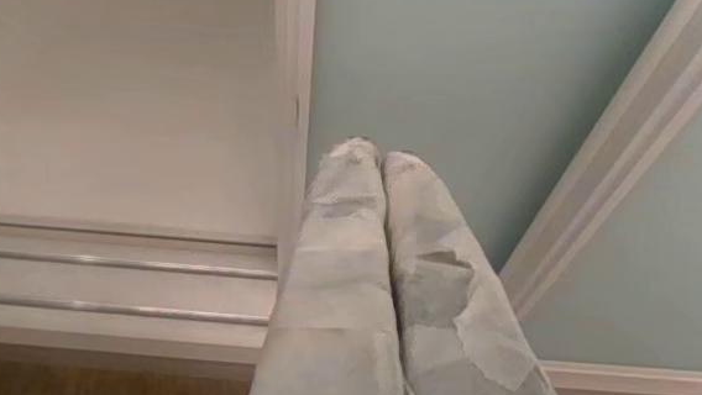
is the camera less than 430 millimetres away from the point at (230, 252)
No

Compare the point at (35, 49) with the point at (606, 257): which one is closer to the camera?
The point at (606, 257)

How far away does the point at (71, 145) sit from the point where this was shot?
Approx. 720 millimetres

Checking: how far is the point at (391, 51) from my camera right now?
Approx. 377 millimetres

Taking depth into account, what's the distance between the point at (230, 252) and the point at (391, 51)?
Approx. 365 millimetres

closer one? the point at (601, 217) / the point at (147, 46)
The point at (601, 217)

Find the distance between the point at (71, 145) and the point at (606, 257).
Approx. 483 millimetres

